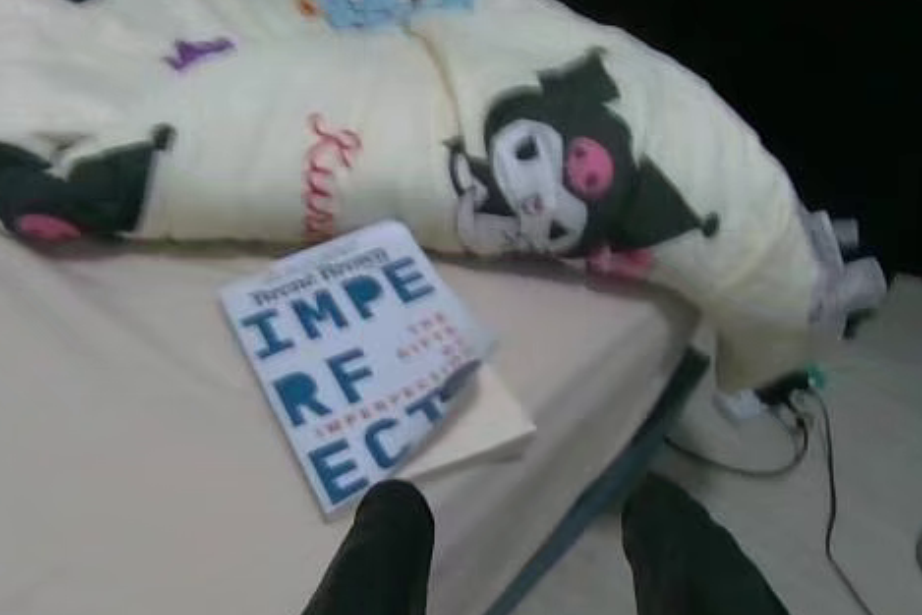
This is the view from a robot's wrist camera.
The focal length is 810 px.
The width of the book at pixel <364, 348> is 0.145 m.
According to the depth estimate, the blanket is 0.653 m from the camera.
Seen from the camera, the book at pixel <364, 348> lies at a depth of 0.534 m.
